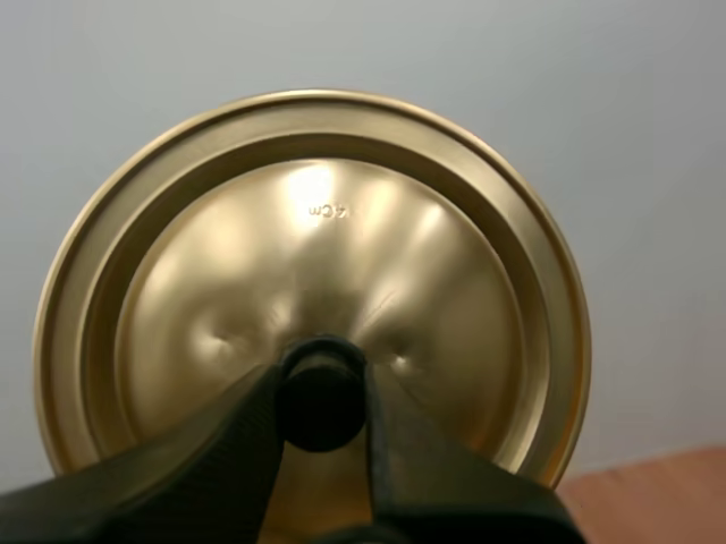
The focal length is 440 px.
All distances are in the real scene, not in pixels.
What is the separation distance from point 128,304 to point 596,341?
390 millimetres

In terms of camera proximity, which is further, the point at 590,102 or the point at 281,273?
the point at 590,102

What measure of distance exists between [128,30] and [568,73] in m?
0.346

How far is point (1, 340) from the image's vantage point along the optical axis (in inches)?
14.41

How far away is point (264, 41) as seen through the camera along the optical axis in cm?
34.0

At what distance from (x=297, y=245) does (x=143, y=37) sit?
0.294 metres

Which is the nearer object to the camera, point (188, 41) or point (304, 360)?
point (304, 360)

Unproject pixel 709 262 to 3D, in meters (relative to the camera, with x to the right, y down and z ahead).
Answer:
(0.304, -0.008, 0.392)

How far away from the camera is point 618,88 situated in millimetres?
356

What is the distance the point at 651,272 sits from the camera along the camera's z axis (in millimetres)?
392

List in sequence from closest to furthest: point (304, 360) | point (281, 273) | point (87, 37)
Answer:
point (304, 360) → point (281, 273) → point (87, 37)

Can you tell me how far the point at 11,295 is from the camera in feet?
1.188

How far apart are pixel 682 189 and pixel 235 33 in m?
0.392

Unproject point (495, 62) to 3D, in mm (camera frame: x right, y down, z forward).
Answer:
(99, -166, 350)

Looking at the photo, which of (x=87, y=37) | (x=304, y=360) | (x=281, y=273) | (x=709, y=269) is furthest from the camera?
(x=709, y=269)

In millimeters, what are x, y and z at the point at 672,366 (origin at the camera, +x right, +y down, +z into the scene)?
(285, 91, 413)

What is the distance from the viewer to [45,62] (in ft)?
1.100

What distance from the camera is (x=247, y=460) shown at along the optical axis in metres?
0.093

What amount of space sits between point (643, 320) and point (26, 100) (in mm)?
551

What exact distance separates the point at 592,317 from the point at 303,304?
0.340 meters

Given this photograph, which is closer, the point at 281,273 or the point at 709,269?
the point at 281,273

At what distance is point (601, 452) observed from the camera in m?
0.432

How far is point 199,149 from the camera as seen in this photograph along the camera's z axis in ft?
0.483
